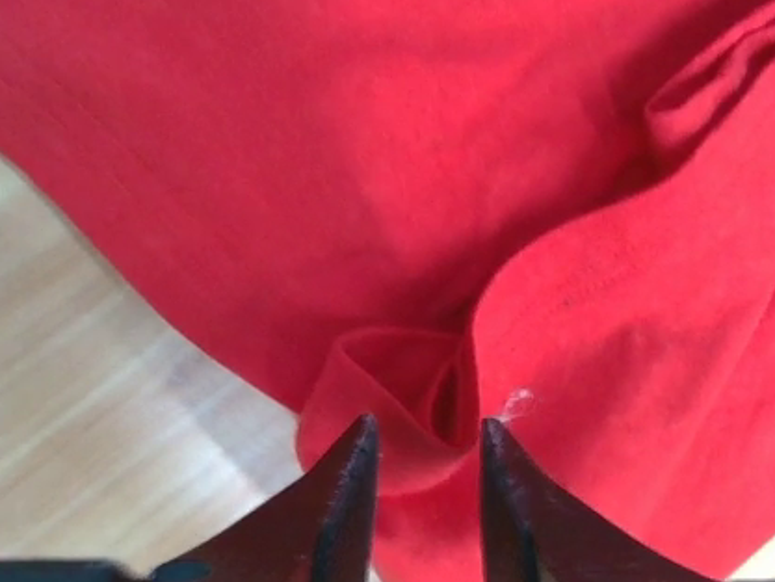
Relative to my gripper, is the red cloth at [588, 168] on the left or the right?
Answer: Right.
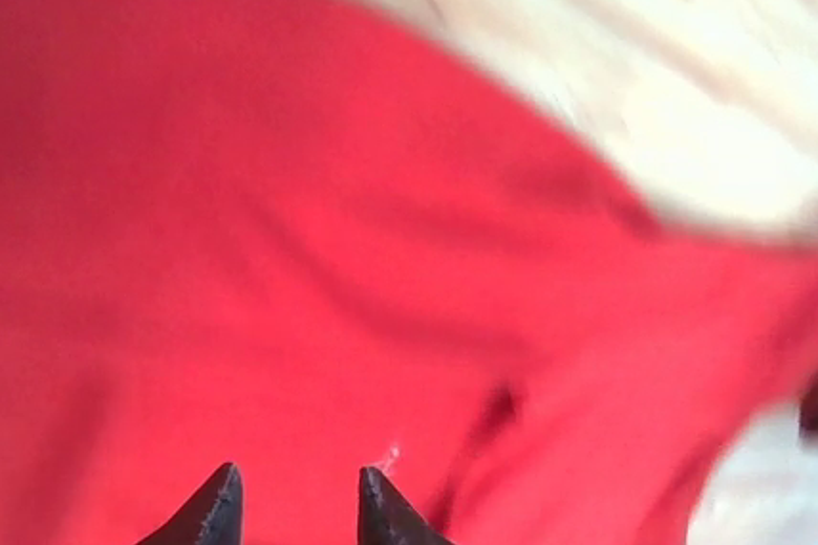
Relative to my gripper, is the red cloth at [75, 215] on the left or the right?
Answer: Left.
